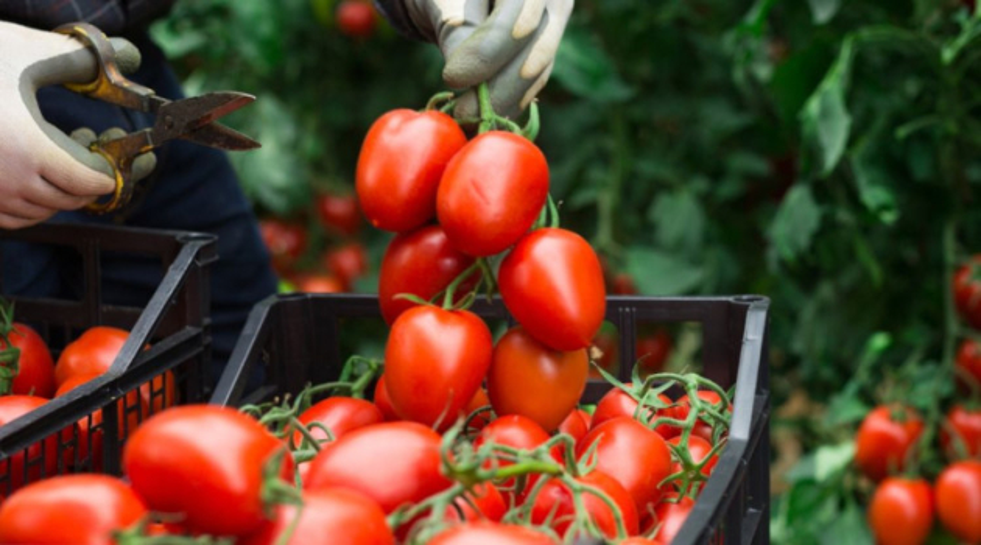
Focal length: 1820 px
Input: Between the green leaf seen at (829, 114) and the pruning shears, what's closest to the camera?
Output: pruning shears
Input: Find the difference in distance from the camera, the surface at (358, 377) versus the tomato seen at (203, 467). Report lengths in m.
Output: 0.34
Input: Report the point-to-point distance between the pruning shears seen at (165, 112) and the green leaf seen at (829, 114). Report lengths in m.
Output: 0.69
Input: From this vantage point, how far off is the surface at (755, 260)? Report lengths in m.
Output: 2.14
Input: Given the surface at (480, 167) and the surface at (970, 386), return the one farther from the camera.
Output: surface at (970, 386)
Input: The tomato seen at (203, 467) is how far from the surface at (358, 377)? Report lengths in m.
Output: 0.34
